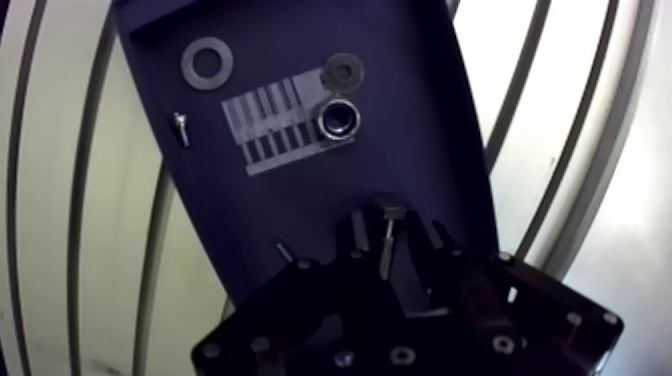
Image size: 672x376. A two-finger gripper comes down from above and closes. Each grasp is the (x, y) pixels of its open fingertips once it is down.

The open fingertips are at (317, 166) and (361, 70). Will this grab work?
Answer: Yes

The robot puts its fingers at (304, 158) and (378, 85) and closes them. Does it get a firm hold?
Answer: Yes

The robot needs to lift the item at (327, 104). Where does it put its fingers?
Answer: [[294, 139], [376, 93]]

